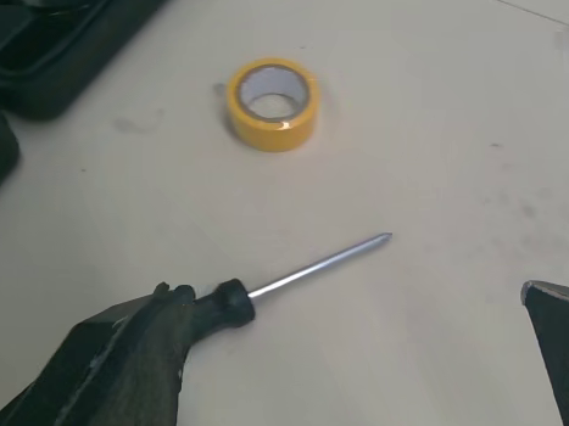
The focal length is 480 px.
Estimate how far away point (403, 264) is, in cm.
22.1
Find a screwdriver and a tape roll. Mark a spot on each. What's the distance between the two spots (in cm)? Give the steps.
Screwdriver: pixel (227, 307), depth ≈ 19.6 cm
Tape roll: pixel (273, 99), depth ≈ 25.7 cm
Gap across the image ≈ 10.5 cm
Depth gap = 25.7 - 19.6 = 6.1 cm
Total distance = sqrt(gap across the image^2 + depth gap^2) = sqrt(10.5^2 + 6.1^2) = 12.1 cm
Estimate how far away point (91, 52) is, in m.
0.236
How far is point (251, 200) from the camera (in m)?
0.231
